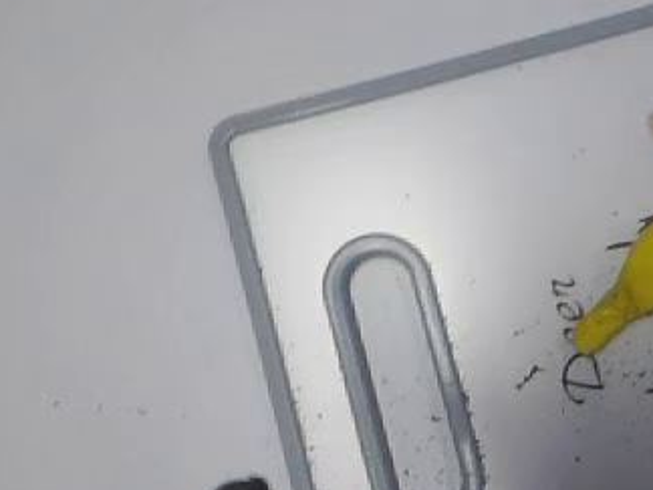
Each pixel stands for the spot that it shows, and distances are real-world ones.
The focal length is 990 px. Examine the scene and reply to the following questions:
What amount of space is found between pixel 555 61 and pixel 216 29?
0.127 meters

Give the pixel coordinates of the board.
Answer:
[303,484]

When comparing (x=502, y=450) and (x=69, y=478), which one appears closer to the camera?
(x=502, y=450)

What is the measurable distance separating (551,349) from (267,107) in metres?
0.138

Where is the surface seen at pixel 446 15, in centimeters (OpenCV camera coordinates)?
(4.4, -8.5, 36.7)

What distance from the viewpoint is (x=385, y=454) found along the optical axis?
35.6 cm

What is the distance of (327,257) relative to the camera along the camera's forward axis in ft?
1.202

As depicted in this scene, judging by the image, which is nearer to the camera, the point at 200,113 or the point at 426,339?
the point at 426,339

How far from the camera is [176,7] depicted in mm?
389

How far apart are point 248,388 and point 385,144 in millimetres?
103

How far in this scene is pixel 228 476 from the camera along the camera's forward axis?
369 mm

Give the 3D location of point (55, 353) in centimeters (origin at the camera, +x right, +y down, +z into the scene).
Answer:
(-10.0, 4.1, 38.6)

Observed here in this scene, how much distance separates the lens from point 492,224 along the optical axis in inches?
13.98

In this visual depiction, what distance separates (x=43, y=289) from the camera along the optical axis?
38.9cm

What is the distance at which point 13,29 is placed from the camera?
0.401m

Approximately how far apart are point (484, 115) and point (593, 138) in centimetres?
4.0

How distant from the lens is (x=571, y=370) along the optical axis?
13.58 inches
